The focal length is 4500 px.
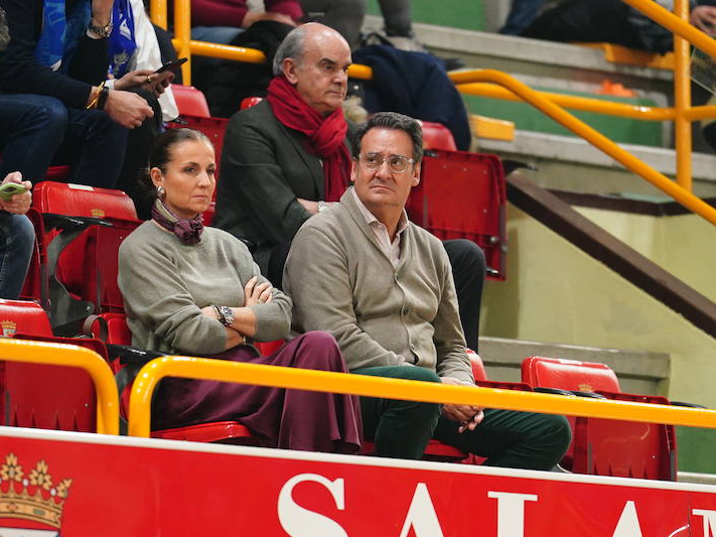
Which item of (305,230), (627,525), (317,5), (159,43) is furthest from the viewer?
(317,5)

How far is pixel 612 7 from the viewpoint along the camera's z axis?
21.2m

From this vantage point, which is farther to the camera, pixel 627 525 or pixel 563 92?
pixel 563 92

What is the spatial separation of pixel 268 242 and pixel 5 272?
1387mm

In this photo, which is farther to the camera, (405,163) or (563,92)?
(563,92)

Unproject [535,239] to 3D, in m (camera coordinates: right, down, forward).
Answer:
(0.67, -0.11, 17.04)

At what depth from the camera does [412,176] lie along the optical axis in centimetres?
1301

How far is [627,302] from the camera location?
16.8 m

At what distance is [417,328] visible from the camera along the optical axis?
12.8m

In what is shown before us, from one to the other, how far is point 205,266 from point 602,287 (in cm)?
466

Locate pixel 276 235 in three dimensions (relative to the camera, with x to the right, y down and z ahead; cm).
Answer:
(-25, -10, 1387)

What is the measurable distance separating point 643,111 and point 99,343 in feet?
24.9

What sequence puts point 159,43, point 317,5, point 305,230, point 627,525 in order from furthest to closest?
1. point 317,5
2. point 159,43
3. point 305,230
4. point 627,525

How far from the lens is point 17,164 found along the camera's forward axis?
46.1 ft

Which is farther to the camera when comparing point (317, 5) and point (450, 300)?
point (317, 5)

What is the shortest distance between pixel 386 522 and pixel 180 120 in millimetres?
5469

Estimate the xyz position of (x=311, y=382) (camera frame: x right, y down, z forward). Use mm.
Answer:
(-102, 251, 9948)

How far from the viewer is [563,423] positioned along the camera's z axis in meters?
12.0

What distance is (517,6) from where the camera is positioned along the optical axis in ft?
70.0

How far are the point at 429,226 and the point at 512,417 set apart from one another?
415 centimetres

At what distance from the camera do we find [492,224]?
16.5 metres

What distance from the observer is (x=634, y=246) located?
17805 mm

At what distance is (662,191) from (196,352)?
269 inches
